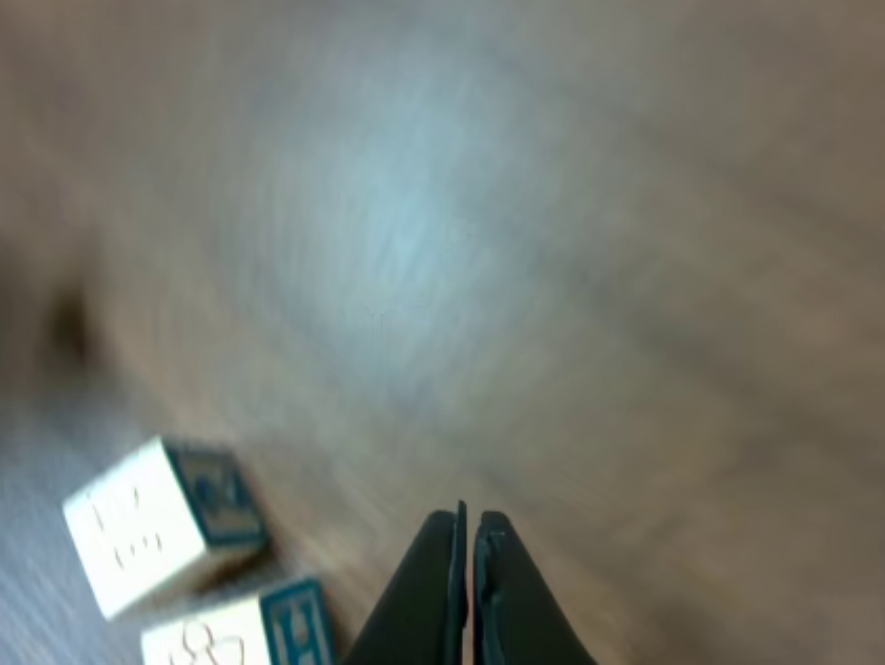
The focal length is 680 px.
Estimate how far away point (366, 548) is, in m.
0.175
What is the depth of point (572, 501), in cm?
16.7
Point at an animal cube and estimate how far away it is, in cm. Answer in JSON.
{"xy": [165, 516], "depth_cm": 15.9}
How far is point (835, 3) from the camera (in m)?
0.184
